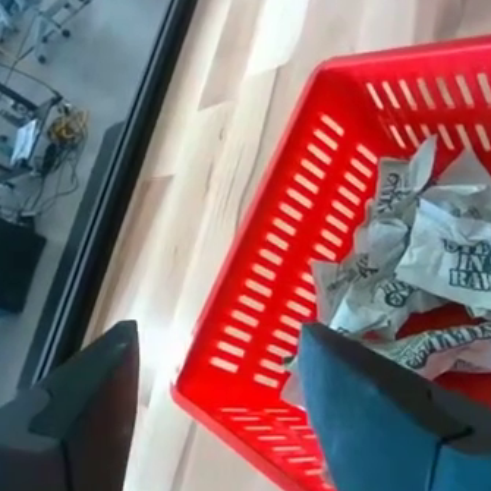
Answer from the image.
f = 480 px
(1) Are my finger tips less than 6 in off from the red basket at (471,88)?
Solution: yes
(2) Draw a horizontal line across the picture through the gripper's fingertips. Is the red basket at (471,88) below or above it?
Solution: In the picture, the red basket at (471,88) is above the gripper's fingertips.
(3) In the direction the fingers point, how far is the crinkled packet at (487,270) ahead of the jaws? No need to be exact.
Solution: It's 5 cm.
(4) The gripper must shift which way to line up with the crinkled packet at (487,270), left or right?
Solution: I'm going with right.
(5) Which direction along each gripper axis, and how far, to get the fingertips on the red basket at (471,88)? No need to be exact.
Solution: It's 9 cm right, 6 cm up and 7 cm forward.
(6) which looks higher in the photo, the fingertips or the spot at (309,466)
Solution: The fingertips are higher in the photo.
